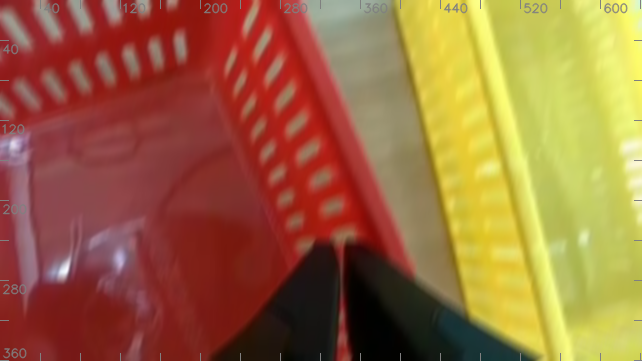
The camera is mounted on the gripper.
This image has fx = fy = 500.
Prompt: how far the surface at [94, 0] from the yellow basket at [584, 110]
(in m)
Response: 0.22 meters

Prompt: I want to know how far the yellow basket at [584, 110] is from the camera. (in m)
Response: 0.24 meters

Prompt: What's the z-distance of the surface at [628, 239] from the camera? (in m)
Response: 0.24 meters

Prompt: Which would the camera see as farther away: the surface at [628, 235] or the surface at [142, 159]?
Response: the surface at [628, 235]

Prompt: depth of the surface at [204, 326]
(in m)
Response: 0.17 meters

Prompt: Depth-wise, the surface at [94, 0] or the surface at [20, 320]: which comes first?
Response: the surface at [94, 0]

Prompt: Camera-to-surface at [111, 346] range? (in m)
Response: 0.17 meters

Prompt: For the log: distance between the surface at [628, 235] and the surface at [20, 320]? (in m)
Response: 0.26 meters

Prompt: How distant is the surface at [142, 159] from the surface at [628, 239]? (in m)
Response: 0.22 meters

